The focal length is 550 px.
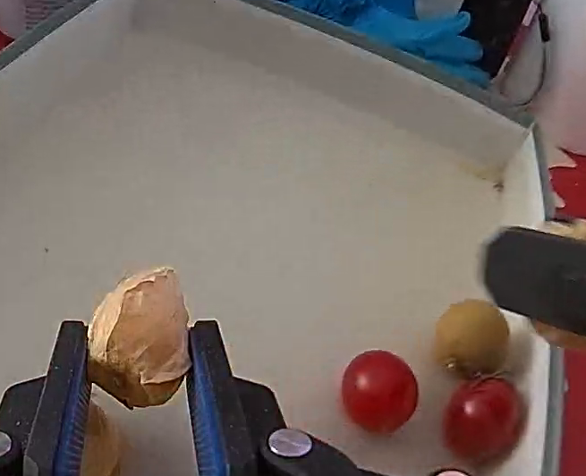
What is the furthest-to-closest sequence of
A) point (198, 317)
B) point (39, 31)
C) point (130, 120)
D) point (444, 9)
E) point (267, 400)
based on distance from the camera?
point (444, 9) → point (130, 120) → point (39, 31) → point (198, 317) → point (267, 400)

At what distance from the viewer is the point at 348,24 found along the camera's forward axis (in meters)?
0.268

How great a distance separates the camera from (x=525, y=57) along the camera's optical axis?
0.297m

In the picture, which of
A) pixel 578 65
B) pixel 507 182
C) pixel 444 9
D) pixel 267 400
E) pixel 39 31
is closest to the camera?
pixel 267 400

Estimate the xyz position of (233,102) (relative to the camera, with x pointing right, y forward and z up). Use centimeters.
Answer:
(-2.4, 23.2, 5.8)

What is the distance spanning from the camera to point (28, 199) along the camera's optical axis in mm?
168

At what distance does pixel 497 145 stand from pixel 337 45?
8.9 centimetres

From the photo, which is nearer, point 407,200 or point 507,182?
point 407,200

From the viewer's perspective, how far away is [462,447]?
14.9 centimetres

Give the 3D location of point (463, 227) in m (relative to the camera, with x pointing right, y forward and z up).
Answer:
(0.073, 0.225, 0.003)

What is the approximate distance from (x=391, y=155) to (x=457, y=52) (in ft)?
0.311

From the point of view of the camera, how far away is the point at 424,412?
0.162m

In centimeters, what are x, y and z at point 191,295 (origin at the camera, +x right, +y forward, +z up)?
(-3.0, 16.5, -1.8)

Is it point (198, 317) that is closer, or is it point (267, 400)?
point (267, 400)

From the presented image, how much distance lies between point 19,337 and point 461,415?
0.129m

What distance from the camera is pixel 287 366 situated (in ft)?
0.523

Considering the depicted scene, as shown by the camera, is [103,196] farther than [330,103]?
No

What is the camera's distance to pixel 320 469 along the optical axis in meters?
0.078

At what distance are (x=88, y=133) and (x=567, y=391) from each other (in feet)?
0.693

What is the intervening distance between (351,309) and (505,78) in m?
0.215

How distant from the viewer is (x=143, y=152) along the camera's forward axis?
7.78 inches

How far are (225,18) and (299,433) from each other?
0.210 meters

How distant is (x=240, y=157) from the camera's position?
211mm
